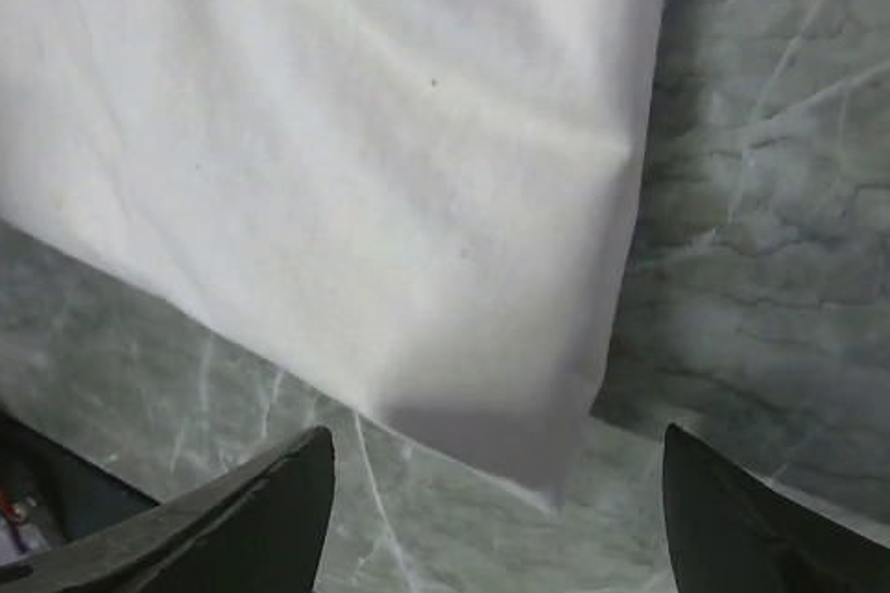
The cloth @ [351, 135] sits 0.066 meters from the gripper's fingertips.
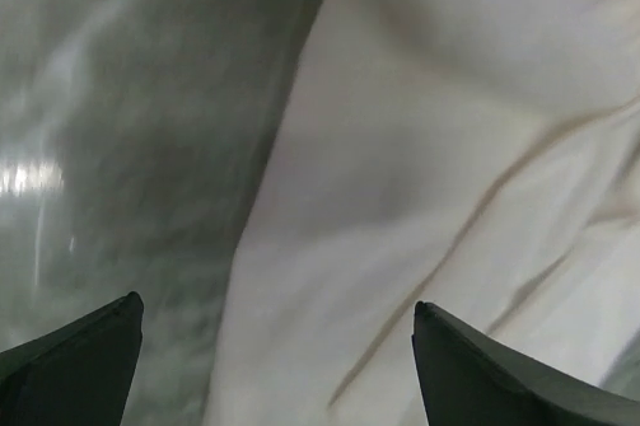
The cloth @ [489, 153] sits 0.117 meters from the gripper's fingertips.
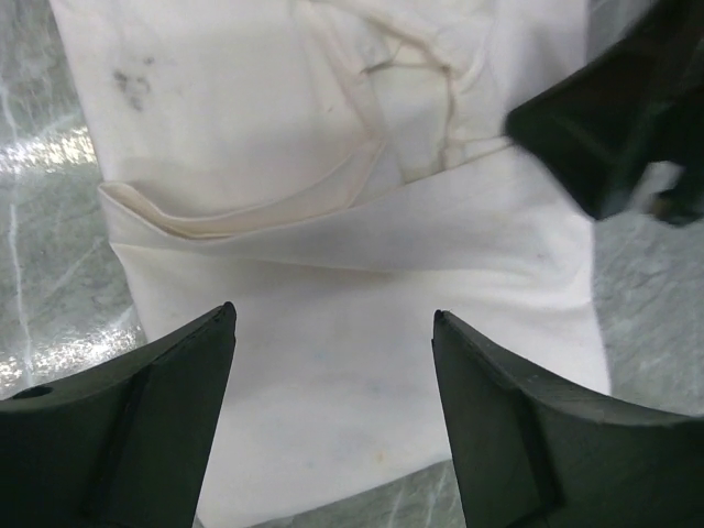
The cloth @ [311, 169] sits 0.089 meters from the gripper's fingertips.
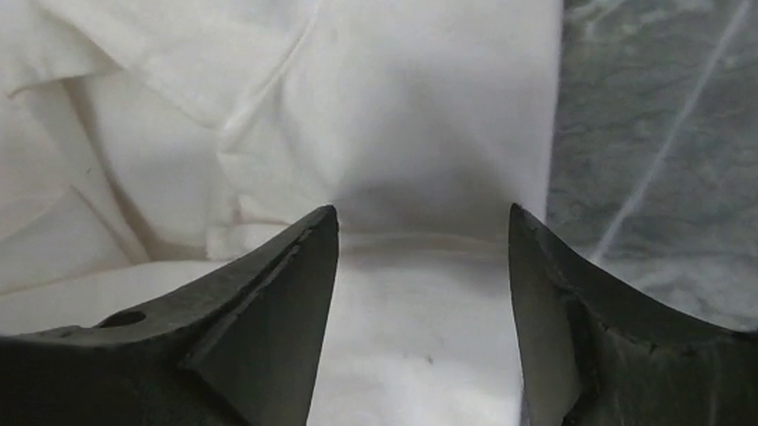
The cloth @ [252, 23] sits 0.066 meters from the gripper's fingertips.
